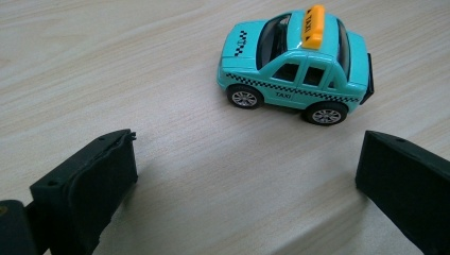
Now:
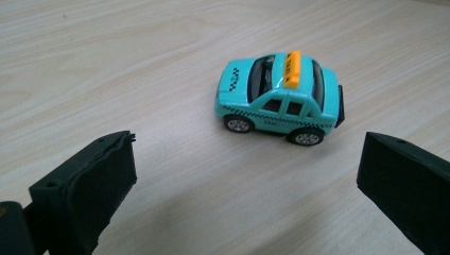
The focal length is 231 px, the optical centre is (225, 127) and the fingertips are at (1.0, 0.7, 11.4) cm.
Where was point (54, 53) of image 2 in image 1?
[38, 18]
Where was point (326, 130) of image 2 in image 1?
[351, 105]
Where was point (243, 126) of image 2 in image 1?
[250, 100]
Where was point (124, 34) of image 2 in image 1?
out of view
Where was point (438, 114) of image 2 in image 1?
out of view
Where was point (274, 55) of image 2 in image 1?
[290, 14]
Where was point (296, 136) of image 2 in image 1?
[313, 113]
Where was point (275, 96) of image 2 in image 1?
[291, 59]
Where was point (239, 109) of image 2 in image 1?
[246, 78]
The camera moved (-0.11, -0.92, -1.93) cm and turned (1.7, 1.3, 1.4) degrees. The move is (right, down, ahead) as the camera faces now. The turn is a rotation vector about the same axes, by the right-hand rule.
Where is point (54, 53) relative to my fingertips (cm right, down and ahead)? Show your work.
Same point in image 1: (38, 18)
Lens distortion: small
With the camera's turn undone = (38, 18) rotated by (-1.7, -1.3, -1.4) degrees = (29, 29)
Disparity in x = 29 - 54 = -25 px
Pixels from centre = 29 - 225 = -196 px
Depth = (focal length · move right - pixels from centre · move ahead) / disparity = (231 · (-0.11) - (-196) · (-1.93)) / (-25) = (-25.41 - 378.28) / (-25) = -403.69 / (-25) = 16.1 cm
Right of the camera = (x - centre x) · depth / focal length = (54 - 225) · 16.1 / 231 = -11.9 cm
Down from the camera = (y - centre y) · depth / focal length = (53 - 127) · 16.1 / 231 = -5.2 cm
From the fingertips = (right, down, depth) - fingertips = (-11.9, -5.2, 16.1) - (1.0, 0.7, 11.4) = (-12.9, -5.9, 4.7) cm
Between the fingers? no
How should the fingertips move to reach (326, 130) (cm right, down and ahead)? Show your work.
Same point in image 1: (351, 105)
Lens distortion: small
With the camera's turn undone = (351, 105) rotated by (-1.7, -1.3, -1.4) degrees = (343, 109)
Disparity in y = 109 - 130 = -21 px
Pixels from centre = 109 - 127 = -18 px
Depth = (focal length · move down - pixels from centre · move ahead) / disparity = (231 · (-0.92) - (-18) · (-1.93)) / (-21) = (-212.52 - 34.74) / (-21) = -247.26 / (-21) = 11.8 cm
Right of the camera = (x - centre x) · depth / focal length = (326 - 225) · 11.8 / 231 = 5.2 cm
Down from the camera = (y - centre y) · depth / focal length = (130 - 127) · 11.8 / 231 = 0.2 cm
From the fingertips = (right, down, depth) - fingertips = (5.2, 0.2, 11.8) - (1.0, 0.7, 11.4) = (4.2, -0.5, 0.4) cm
Between the fingers? maybe
